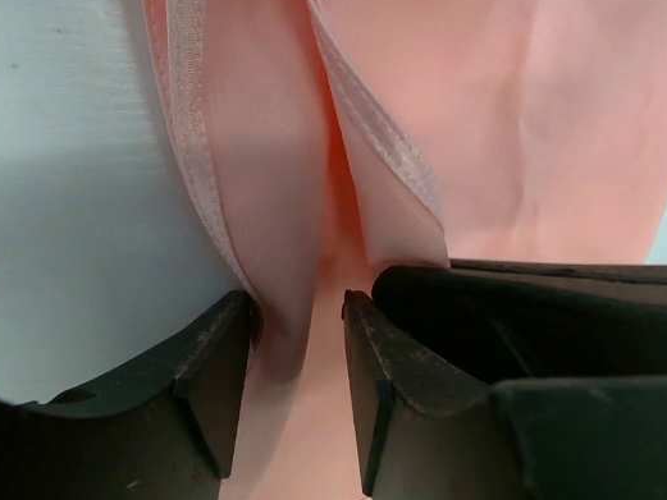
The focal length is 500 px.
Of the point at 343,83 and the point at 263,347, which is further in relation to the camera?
the point at 263,347

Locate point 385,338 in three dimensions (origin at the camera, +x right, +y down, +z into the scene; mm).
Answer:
(11, 18, 102)

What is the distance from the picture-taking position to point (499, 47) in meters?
0.159

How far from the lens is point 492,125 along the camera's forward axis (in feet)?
0.554

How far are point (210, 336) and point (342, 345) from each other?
0.073 metres

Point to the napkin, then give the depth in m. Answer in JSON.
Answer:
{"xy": [272, 161], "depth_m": 0.130}

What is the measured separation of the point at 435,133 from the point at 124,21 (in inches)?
3.68

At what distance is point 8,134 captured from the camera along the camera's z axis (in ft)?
0.326

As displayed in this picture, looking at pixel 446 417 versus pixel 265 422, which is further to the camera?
pixel 265 422

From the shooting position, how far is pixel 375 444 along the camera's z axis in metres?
0.080

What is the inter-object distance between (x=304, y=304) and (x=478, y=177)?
75 mm

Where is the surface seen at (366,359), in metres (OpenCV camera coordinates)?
(0.006, 0.021, 0.094)

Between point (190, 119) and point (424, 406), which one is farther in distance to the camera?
point (190, 119)

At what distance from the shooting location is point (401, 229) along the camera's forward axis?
13.8 centimetres

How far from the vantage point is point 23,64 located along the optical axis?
9.6 centimetres

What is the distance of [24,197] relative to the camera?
106 mm

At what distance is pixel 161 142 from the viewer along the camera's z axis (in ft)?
0.386

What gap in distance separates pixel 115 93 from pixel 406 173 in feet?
0.248
